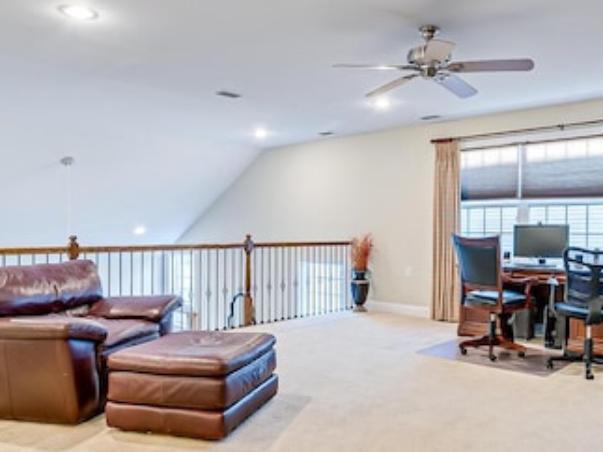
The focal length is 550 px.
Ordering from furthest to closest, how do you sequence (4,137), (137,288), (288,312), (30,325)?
1. (137,288)
2. (288,312)
3. (4,137)
4. (30,325)

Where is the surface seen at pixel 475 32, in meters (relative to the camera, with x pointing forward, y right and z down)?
(3.64, 1.18, -1.30)

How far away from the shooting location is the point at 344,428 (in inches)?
124

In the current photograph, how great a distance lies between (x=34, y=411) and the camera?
335 centimetres

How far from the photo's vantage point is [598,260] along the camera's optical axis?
417cm

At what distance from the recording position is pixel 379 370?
4.35m

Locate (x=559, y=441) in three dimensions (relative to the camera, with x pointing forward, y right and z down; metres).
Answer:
(2.87, 1.39, 1.16)

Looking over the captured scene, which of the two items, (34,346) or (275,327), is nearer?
(34,346)

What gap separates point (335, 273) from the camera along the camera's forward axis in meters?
8.07

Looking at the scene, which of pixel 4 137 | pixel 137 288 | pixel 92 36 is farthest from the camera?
pixel 137 288

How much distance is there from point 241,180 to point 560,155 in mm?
5385

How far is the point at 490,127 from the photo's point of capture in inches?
247

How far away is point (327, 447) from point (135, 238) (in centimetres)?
769

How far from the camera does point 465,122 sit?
6.52m

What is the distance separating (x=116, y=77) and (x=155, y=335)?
96.5 inches

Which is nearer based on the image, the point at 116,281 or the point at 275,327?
the point at 275,327

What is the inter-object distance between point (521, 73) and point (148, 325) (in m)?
3.55

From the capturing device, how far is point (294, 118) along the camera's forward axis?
261 inches

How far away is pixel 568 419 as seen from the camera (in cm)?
320

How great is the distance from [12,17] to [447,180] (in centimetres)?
470

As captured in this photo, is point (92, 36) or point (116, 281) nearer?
point (92, 36)

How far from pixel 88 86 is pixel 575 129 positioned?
4879 mm

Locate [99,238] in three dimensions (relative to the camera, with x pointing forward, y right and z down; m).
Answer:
(9.39, -3.26, 0.20)
